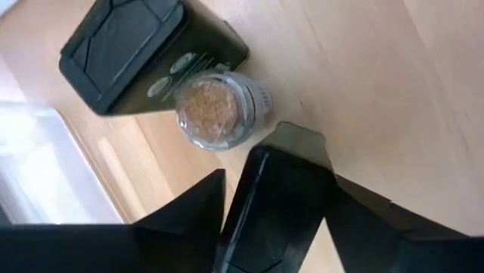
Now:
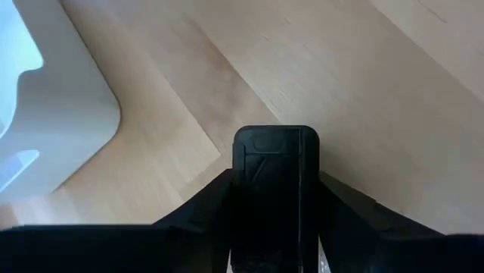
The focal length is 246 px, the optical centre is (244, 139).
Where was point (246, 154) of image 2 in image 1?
moved
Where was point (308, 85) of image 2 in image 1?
out of view
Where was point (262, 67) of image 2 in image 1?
out of view
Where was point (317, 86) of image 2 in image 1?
out of view
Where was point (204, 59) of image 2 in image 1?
out of view
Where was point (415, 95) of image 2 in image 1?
out of view
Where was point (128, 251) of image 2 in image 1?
on the gripper
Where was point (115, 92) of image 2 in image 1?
out of view
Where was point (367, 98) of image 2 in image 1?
out of view
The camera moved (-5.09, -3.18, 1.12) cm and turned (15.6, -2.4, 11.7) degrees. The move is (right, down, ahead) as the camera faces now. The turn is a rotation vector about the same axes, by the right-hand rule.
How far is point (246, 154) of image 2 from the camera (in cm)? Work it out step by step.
Match in image 1: it moved, so can't triangulate
Depth by eye ≈ 8.6 cm
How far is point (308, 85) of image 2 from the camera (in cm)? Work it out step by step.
Match in image 1: out of view, so can't triangulate
Depth by eye ≈ 16.0 cm
